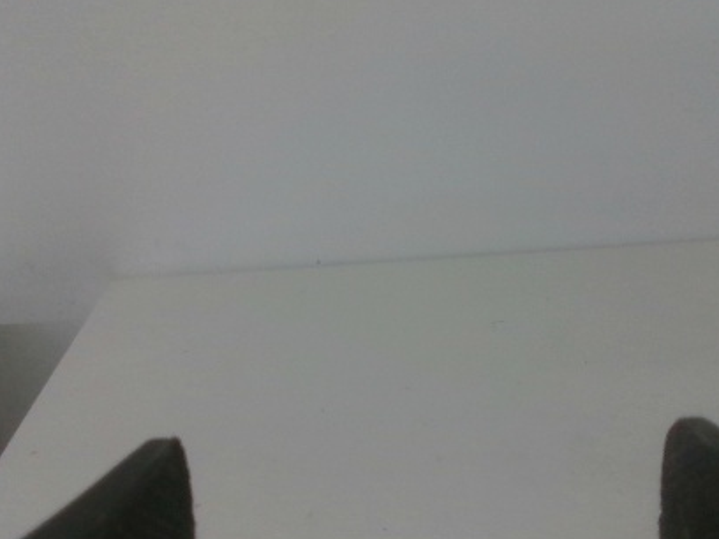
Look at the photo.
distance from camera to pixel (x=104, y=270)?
~67.5 cm
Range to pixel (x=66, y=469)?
~44.9 cm
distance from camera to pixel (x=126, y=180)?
~64.3 cm
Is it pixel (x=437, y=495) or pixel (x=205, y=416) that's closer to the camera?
Pixel (x=437, y=495)
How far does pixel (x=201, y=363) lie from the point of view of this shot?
~54.3 cm
